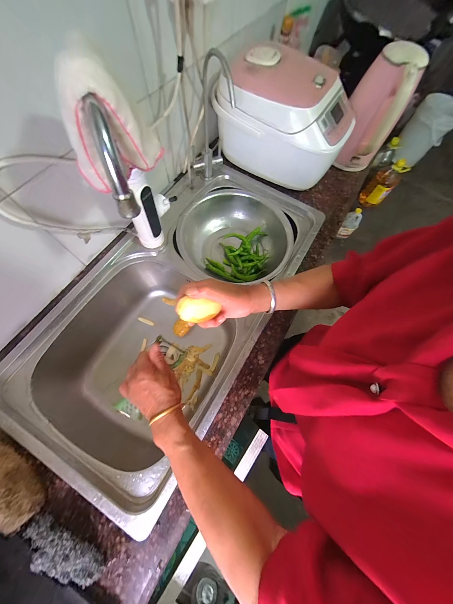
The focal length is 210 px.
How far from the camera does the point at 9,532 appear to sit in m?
0.313

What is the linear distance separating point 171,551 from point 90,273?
561 millimetres

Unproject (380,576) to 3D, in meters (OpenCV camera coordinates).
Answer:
(0.104, 0.186, 0.142)

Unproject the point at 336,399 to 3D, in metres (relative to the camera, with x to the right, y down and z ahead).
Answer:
(0.109, 0.097, 0.210)

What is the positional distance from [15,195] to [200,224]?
0.401 meters

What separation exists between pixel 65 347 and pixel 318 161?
813 millimetres

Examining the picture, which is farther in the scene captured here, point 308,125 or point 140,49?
point 308,125

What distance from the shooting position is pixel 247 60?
0.493 meters

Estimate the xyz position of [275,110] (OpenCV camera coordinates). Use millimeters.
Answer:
(107, -422, 462)

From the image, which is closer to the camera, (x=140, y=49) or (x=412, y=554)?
(x=412, y=554)

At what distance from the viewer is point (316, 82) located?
0.469m

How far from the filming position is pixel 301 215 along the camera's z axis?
606 mm

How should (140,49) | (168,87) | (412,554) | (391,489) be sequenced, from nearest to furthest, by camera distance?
(412,554) → (391,489) → (140,49) → (168,87)

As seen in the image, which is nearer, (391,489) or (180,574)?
(391,489)

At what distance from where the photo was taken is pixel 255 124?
507mm

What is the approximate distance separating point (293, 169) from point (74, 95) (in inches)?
20.54

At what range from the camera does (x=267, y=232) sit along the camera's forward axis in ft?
2.218

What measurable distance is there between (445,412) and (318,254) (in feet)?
1.590

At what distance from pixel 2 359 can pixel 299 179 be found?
0.815m

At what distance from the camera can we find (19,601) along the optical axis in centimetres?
29.2

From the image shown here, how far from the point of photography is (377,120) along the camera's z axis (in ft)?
1.744

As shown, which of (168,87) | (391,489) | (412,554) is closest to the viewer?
(412,554)

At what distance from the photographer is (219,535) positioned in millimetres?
227
